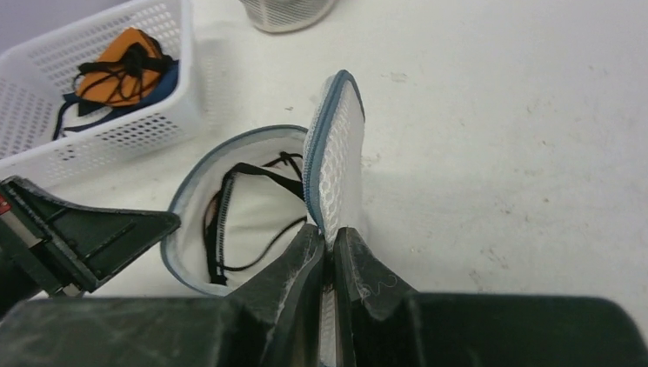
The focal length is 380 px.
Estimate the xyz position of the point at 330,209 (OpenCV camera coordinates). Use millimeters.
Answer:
(2, 9, 136)

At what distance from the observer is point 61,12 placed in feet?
2.315

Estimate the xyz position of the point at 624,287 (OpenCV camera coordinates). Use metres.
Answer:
(0.272, 0.094, 0.327)

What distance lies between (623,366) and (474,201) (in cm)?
40.0

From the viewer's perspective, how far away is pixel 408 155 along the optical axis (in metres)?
0.455

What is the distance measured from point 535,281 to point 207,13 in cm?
70.1

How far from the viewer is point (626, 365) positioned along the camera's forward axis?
2.9cm

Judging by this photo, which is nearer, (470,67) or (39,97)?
(470,67)

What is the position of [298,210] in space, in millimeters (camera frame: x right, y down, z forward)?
(-24, 25, 363)

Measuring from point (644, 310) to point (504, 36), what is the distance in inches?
14.55

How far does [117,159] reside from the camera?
56.0 cm

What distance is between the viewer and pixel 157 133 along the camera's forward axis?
519mm

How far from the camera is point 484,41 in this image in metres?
0.514

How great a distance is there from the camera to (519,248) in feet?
1.209

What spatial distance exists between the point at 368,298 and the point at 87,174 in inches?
24.72

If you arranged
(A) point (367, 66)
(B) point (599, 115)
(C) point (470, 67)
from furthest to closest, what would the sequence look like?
(A) point (367, 66) > (C) point (470, 67) > (B) point (599, 115)

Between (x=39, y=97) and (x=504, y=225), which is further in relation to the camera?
(x=39, y=97)

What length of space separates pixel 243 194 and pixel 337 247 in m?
0.237

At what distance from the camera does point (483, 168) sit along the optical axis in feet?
1.381

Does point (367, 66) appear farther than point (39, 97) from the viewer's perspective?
No

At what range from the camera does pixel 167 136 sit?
53.4 centimetres

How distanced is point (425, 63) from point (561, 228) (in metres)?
0.278

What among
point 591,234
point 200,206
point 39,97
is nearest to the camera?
point 200,206
